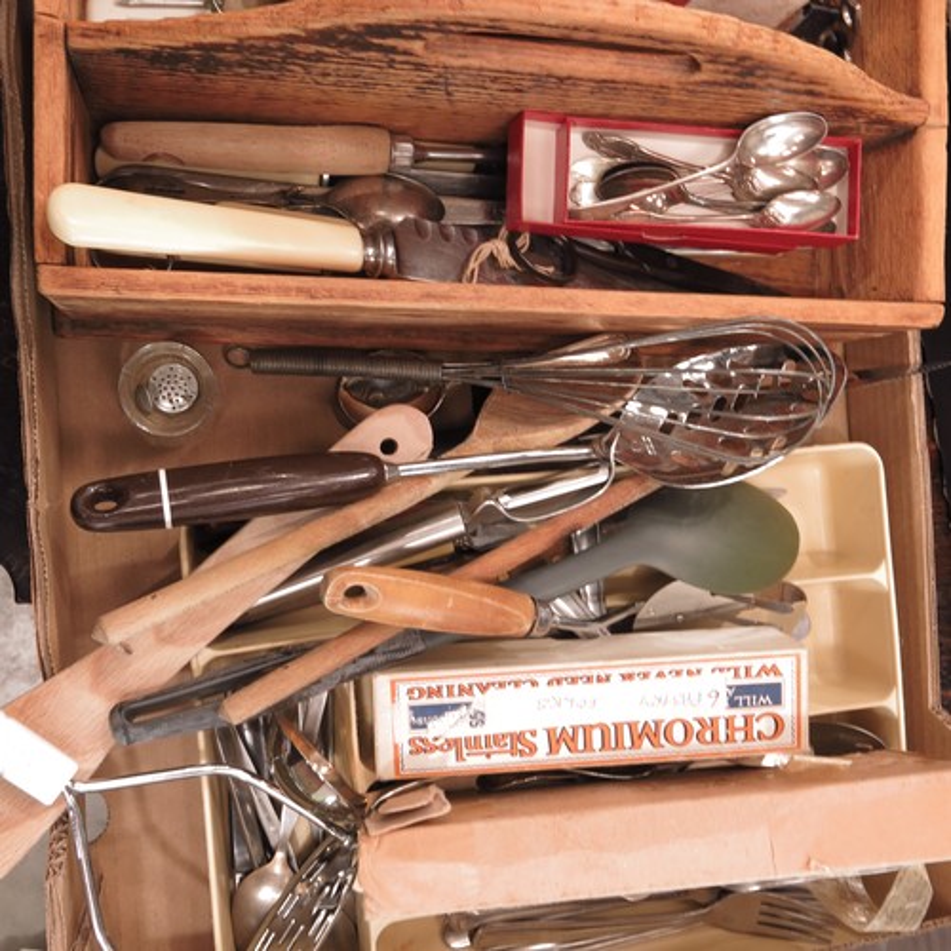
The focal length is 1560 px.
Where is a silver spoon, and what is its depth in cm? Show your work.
Location: (744, 156)
Edges: (577, 217), (824, 122)
Span in the image = √((824 − 577)² + (217 − 122)²) = 265 px
Physical span ≈ 11.7 cm
Distance = focal length × physical span ÷ span in the image = 1560 × 11.7 ÷ 265 = 68.9 cm
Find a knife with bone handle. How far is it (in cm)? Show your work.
Location: (286, 149)
Edges: (99, 141), (503, 156)
Span in the image = √((503 − 99)² + (156 − 141)²) = 404 px
Physical span ≈ 17.7 cm
Distance = focal length × physical span ÷ span in the image = 1560 × 17.7 ÷ 404 = 68.3 cm
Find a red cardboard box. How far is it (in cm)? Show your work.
Location: (681, 143)
Edges: (510, 166), (856, 215)
Span in the image = √((856 − 510)² + (215 − 166)²) = 349 px
Physical span ≈ 15.5 cm
Distance = focal length × physical span ÷ span in the image = 1560 × 15.5 ÷ 349 = 69.3 cm
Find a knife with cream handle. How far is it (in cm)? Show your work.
Location: (255, 236)
Edges: (46, 213), (468, 255)
Span in the image = √((468 − 46)² + (255 − 213)²) = 424 px
Physical span ≈ 17.2 cm
Distance = focal length × physical span ÷ span in the image = 1560 × 17.2 ÷ 424 = 63.3 cm
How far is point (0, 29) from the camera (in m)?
0.631
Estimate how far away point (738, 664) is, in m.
0.704
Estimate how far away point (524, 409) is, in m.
0.721
